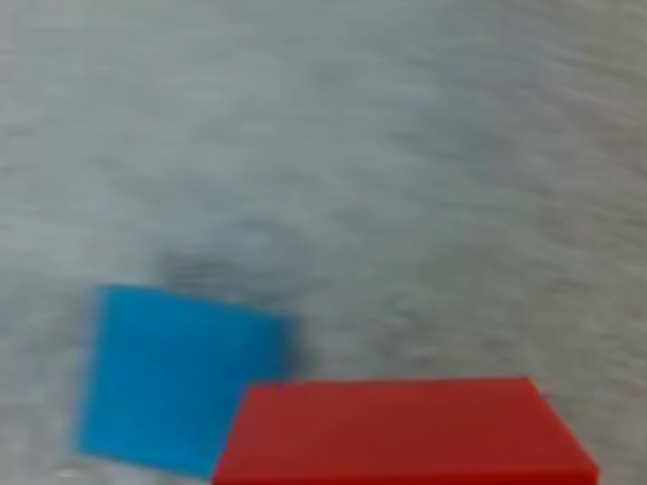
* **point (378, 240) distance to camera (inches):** 10.3
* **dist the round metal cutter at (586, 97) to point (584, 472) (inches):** No round metal cutter in this image
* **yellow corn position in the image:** No yellow corn in this image
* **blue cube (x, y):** (176, 378)
